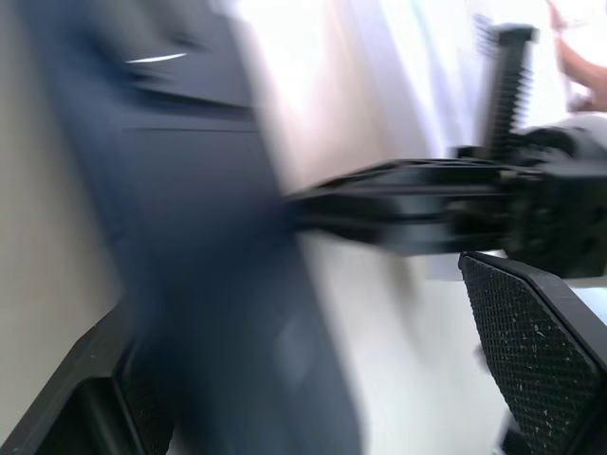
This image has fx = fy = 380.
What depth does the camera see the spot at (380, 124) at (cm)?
Roughly 19.4cm
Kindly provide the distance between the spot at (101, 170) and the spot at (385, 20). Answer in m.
Roughly 0.172m
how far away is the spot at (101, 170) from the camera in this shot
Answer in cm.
Roughly 7.0cm
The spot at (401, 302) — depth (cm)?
Roughly 18.8cm
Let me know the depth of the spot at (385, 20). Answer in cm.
Roughly 18.9cm
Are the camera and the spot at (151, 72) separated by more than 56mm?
Yes
